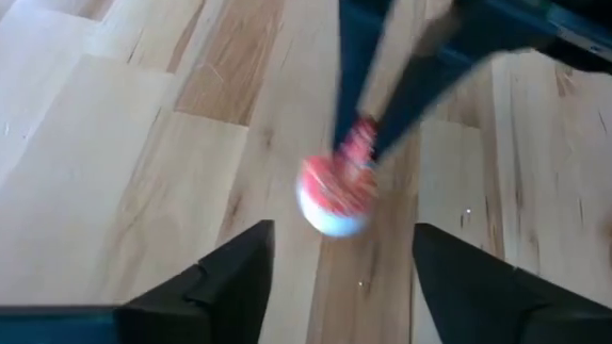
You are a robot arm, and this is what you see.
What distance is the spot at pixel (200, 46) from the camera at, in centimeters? 18.8 cm.
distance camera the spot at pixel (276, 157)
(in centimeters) 16.6 cm.
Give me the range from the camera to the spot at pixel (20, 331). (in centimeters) 3.5 cm.
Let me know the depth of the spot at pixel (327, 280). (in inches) 5.7 in.
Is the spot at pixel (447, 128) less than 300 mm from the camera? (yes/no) Yes.
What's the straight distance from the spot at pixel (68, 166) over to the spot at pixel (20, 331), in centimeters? 14.0 cm.
